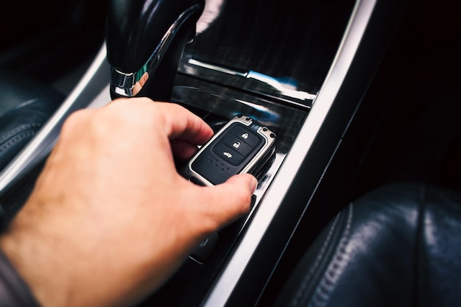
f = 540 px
Q: What's the distance to the car key fob near <231, 152> from the camera position (cm)?
A: Depth: 39.2 centimeters.
Q: Depth estimate for the console button near <205, 248>, please. (Unit: cm)
A: Depth: 37.1 centimeters.
Q: What's the actual width across the car key fob near <231, 152> (cm)?
A: Something like 3.5 centimeters.
Q: How long is the key fob button near <246, 135> (cm)?
A: It measures roughly 2.4 centimeters.
Q: Report the longest visible dimension of the car key fob near <231, 152>. (Unit: cm)
A: around 7.0 centimeters
